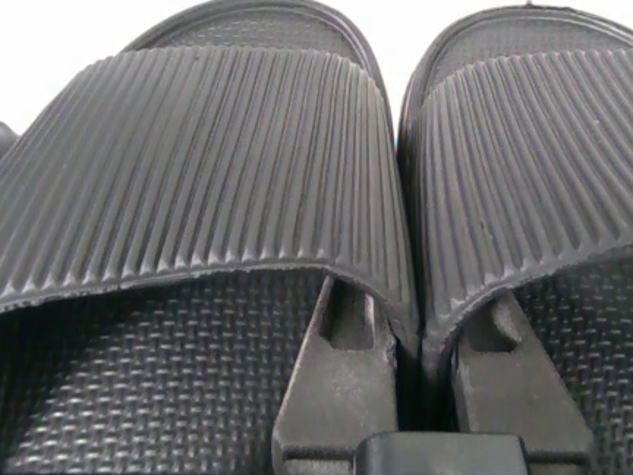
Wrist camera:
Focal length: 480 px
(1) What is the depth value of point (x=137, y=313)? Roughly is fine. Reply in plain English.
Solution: The depth of point (x=137, y=313) is 0.10 metres.
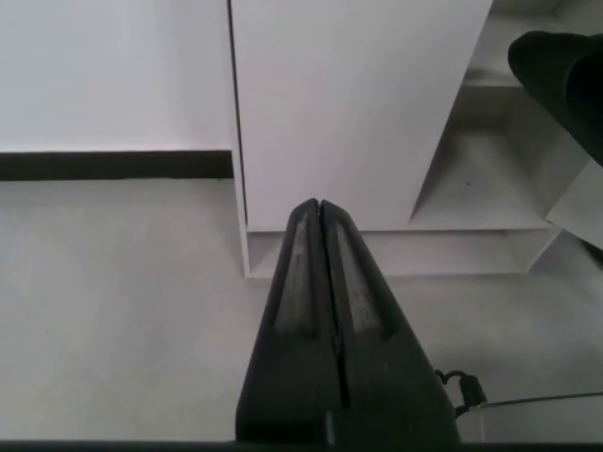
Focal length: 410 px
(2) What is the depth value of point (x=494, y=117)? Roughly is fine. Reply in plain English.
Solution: The depth of point (x=494, y=117) is 0.63 metres.
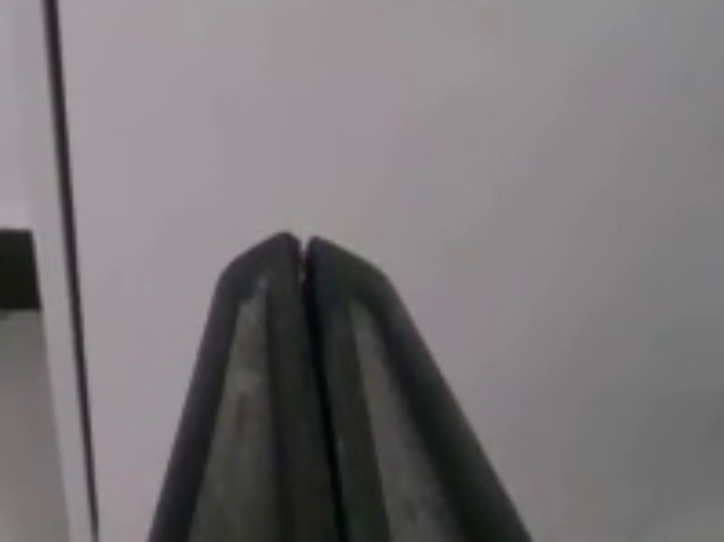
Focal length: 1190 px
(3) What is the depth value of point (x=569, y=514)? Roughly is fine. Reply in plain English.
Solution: The depth of point (x=569, y=514) is 0.46 metres.
